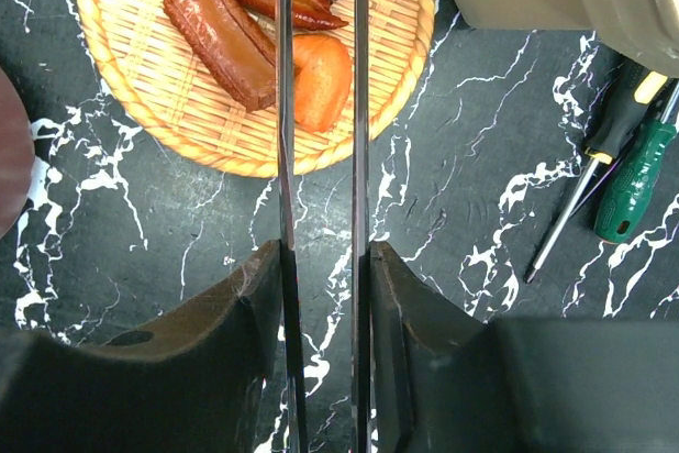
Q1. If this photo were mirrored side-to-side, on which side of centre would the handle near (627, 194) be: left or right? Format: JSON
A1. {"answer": "left"}

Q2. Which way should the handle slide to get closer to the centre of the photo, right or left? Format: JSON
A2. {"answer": "left"}

